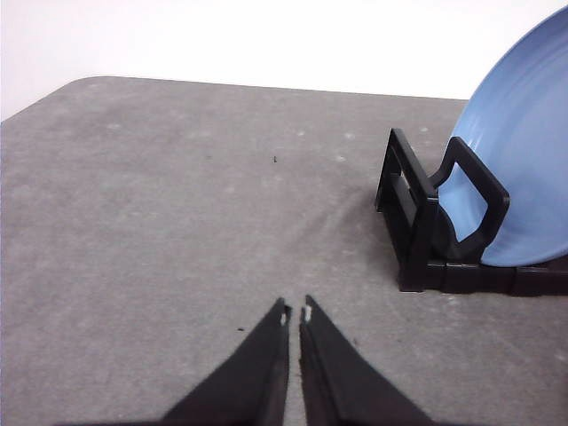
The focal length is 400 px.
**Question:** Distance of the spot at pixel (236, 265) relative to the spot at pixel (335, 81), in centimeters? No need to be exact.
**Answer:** 49cm

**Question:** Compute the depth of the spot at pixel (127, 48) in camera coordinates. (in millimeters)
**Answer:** 686mm

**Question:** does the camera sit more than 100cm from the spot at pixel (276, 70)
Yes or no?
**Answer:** no

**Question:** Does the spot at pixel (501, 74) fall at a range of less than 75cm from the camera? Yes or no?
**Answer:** yes

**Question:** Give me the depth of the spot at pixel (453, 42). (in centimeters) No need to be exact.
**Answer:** 66cm

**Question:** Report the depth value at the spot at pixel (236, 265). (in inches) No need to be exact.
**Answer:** 12in

